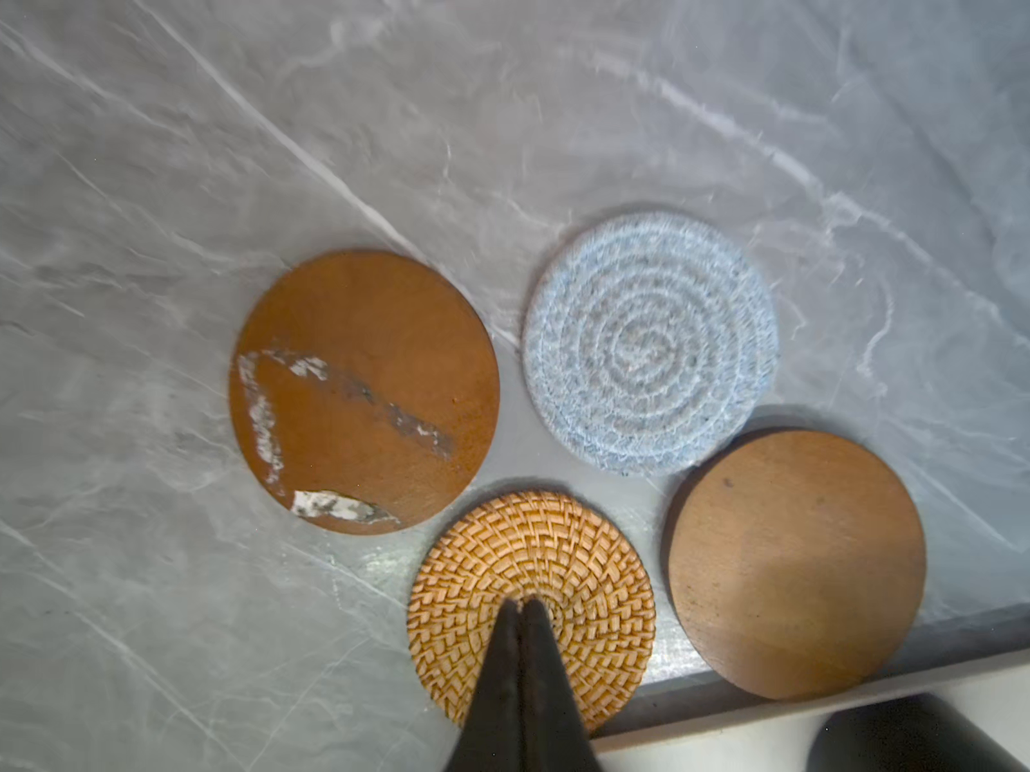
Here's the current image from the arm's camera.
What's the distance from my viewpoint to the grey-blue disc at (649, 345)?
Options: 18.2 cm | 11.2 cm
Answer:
18.2 cm
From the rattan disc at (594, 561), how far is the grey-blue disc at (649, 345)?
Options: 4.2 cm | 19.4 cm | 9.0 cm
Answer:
9.0 cm
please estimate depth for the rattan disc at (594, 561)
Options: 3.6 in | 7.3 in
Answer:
7.3 in
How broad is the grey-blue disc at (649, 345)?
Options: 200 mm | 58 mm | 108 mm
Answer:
108 mm
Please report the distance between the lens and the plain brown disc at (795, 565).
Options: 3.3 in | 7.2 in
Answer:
7.2 in
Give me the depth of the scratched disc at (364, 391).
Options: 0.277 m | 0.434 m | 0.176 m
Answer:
0.176 m
